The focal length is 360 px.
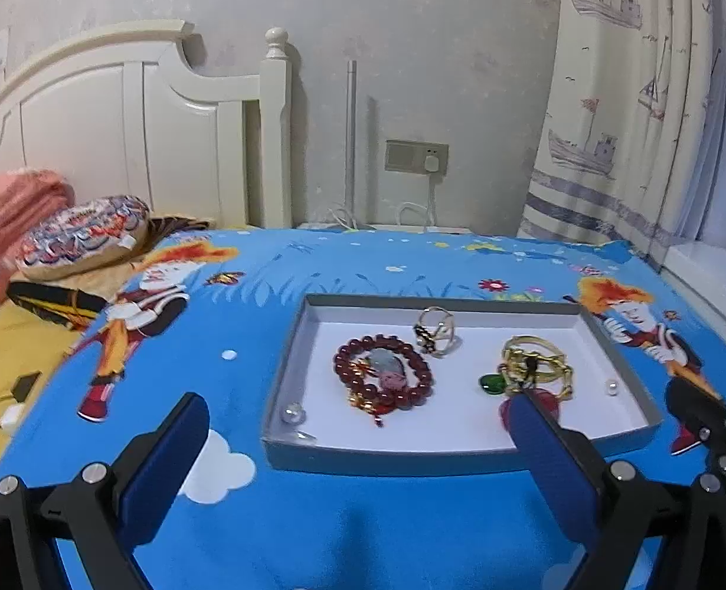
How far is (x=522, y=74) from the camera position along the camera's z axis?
2.725 ft

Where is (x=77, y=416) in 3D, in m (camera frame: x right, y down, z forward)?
(-0.236, 0.101, 0.220)

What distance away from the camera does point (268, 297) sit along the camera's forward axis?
0.395 m

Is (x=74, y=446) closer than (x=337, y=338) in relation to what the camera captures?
Yes

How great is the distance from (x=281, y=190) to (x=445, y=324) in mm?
748

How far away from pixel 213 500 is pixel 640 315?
1.699 ft

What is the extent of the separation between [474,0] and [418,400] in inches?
40.88

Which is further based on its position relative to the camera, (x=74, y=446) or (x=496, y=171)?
(x=496, y=171)

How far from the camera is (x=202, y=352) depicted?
12.13 inches

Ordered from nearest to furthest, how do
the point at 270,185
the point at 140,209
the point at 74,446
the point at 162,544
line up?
the point at 162,544 < the point at 74,446 < the point at 140,209 < the point at 270,185

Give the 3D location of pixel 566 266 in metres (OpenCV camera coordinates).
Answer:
(0.315, -0.043, 0.500)

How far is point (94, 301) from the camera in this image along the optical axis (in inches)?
21.76

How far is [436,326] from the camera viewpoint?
1.142ft

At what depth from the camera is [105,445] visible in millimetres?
204

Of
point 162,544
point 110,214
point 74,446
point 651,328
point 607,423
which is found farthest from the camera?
point 110,214

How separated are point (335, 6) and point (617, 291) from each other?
93.8cm

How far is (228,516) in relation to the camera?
178mm

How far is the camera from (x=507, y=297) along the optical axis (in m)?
0.413

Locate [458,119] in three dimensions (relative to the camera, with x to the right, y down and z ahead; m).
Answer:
(0.268, -0.489, 0.909)

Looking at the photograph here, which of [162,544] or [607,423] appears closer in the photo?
[162,544]

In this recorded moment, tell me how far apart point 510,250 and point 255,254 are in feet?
1.249

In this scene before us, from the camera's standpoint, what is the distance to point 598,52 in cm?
53.4

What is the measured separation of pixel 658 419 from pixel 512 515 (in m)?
0.144
